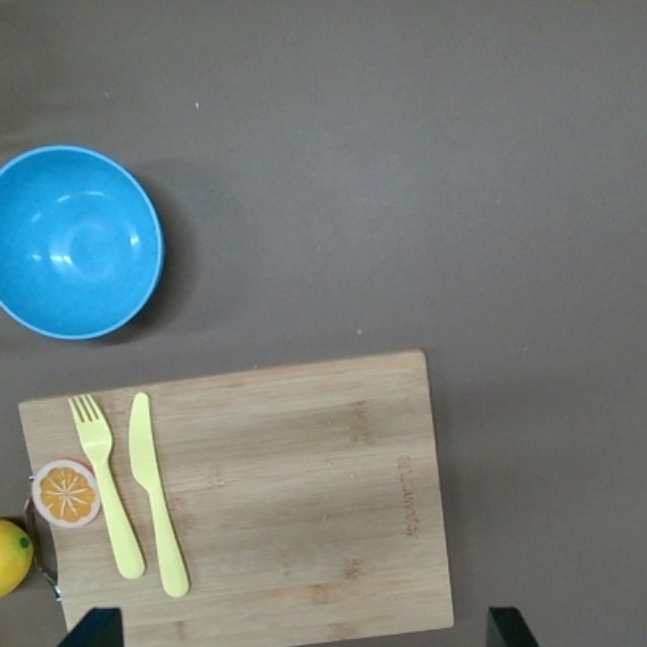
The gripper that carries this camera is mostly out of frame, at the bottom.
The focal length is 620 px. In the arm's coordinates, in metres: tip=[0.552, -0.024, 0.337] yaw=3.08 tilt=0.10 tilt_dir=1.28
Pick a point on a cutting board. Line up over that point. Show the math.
Cutting board: at (299, 469)
Going straight down, the gripper lands at: (341, 388)
Error right in the picture ≈ -0.036 m
Error up in the picture ≈ -0.065 m
Picture right, in the arm's axes = (cos(yaw), sin(yaw)) = (cos(3.08), sin(3.08)) = (-0.998, 0.062)
Picture up, in the arm's axes = (-sin(yaw), cos(yaw)) = (-0.062, -0.998)
Move = error right × picture right + error up × picture up = -0.036 × (-0.998, 0.062) + (-0.065) × (-0.062, -0.998) = (0.040, 0.063) m
Target = tip + move = (0.552, -0.024) + (0.040, 0.063) = (0.592, 0.039) m
Length of the move = √(0.040² + 0.063²) = 0.075 m
Lined up already (within 0.02 m)? 0.075 ≥ 0.02, so no
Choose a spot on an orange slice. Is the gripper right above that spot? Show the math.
Orange slice: at (65, 493)
Going straight down, the gripper lands at: (341, 388)
Error right in the picture ≈ -0.228 m
Error up in the picture ≈ -0.081 m
Picture right, in the arm's axes = (cos(yaw), sin(yaw)) = (cos(3.08), sin(3.08)) = (-0.998, 0.062)
Picture up, in the arm's axes = (-sin(yaw), cos(yaw)) = (-0.062, -0.998)
Move = error right × picture right + error up × picture up = -0.228 × (-0.998, 0.062) + (-0.081) × (-0.062, -0.998) = (0.233, 0.067) m
Target = tip + move = (0.552, -0.024) + (0.233, 0.067) = (0.785, 0.043) m
Length of the move = √(0.233² + 0.067²) = 0.242 m
Lined up (within 0.02 m)? 0.242 ≥ 0.02, so no
